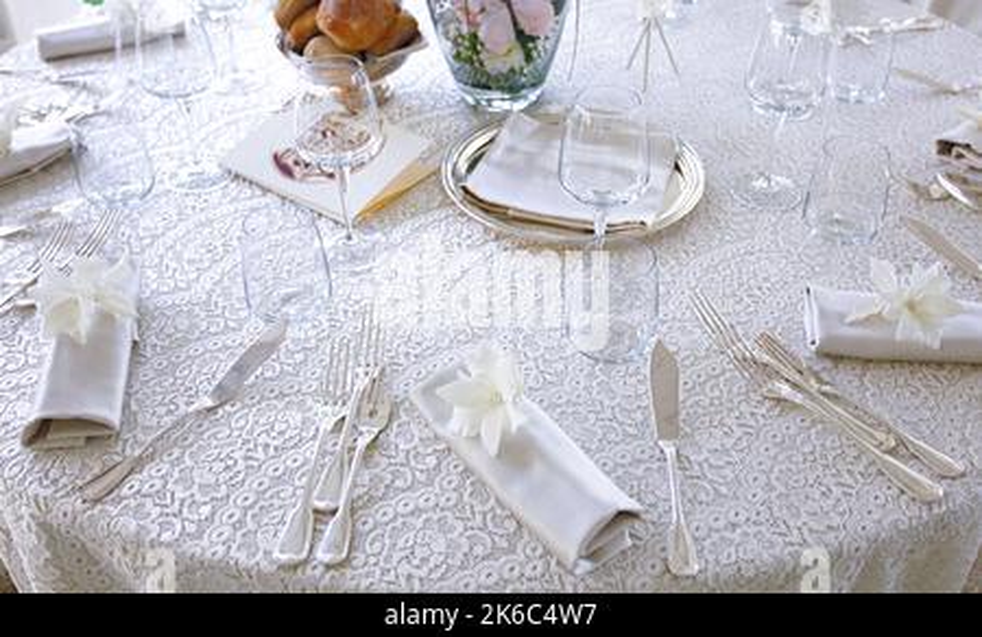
Am I right that the wine glass at pixel x=339, y=140 is wider than 14 cm?
no
Need depth of the wine glass at pixel x=339, y=140 from the camera. Give it in centimetres. Number only.
120
